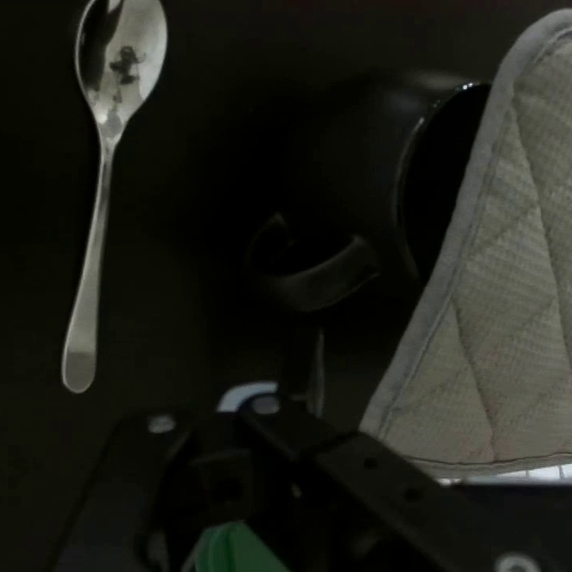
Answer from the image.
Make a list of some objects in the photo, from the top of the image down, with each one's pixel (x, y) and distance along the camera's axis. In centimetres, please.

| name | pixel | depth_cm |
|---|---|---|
| silver metal spoon | [121, 45] | 23.5 |
| black mug | [369, 181] | 22.0 |

